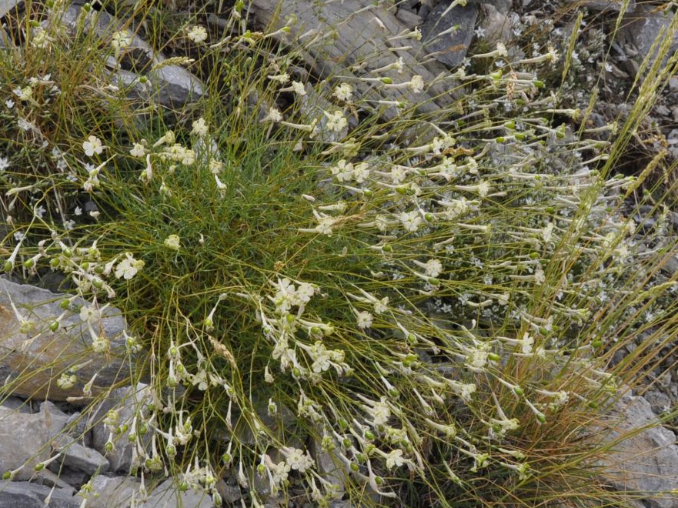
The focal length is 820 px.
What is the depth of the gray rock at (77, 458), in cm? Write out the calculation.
Edge pixels: (54, 442), (108, 470)
Actual span ≈ 22.2 cm
Apparent span = √((108 − 54)² + (470 − 442)²) = 61 px
Distance from the camera = focal length × actual span ÷ apparent span = 820 × 22.2 ÷ 61 = 298.4 cm
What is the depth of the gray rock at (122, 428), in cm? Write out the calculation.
Edge pixels: (122, 387), (122, 473)
Actual span ≈ 32.0 cm
Apparent span = 473 − 387 = 86 px
Distance from the camera = focal length × actual span ÷ apparent span = 820 × 32.0 ÷ 86 = 305.1 cm
